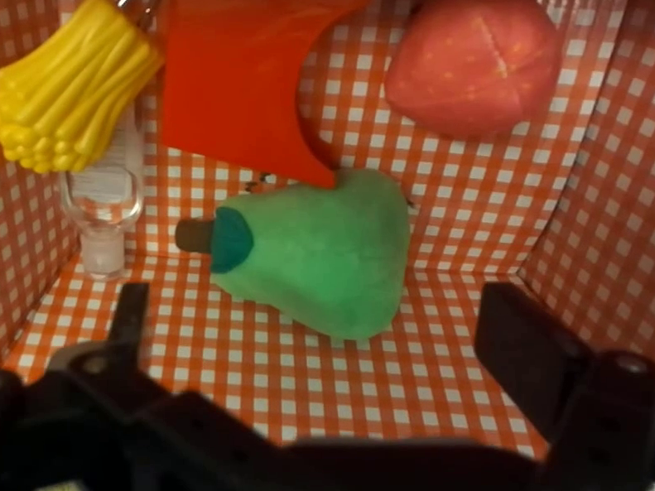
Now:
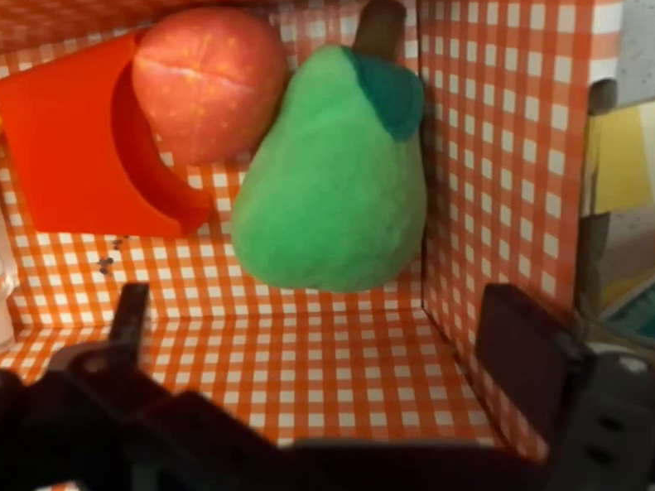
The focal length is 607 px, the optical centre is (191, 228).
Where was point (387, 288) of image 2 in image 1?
[494, 255]
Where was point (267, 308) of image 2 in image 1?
hidden
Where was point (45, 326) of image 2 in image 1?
[150, 254]
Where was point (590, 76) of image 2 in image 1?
out of view
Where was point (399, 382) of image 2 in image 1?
hidden
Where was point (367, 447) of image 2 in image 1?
on the gripper
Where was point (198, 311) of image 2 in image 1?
hidden
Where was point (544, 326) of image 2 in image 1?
on the gripper
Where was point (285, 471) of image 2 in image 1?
on the gripper
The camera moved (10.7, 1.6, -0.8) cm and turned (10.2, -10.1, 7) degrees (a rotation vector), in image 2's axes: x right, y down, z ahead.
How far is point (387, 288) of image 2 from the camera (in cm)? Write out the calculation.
Same point in image 1: (494, 255)
Lens distortion: small
Without the rotation = (494, 255) rotated by (-10.2, 10.1, -7) degrees = (659, 325)
Disparity in x = 659 - 387 = 272 px
Pixels from centre = 659 - 191 = 468 px
Depth = (focal length * move right - pixels from centre * move ahead) / disparity = (607 * 10.7 - 468 * (-0.8)) / 272 = (6494.9 - (-374.4)) / 272 = 6869.3 / 272 = 25.3 cm
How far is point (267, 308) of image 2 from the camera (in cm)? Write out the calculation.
Same point in image 1: hidden, so can't triangulate
Depth by eye ≈ 27.1 cm
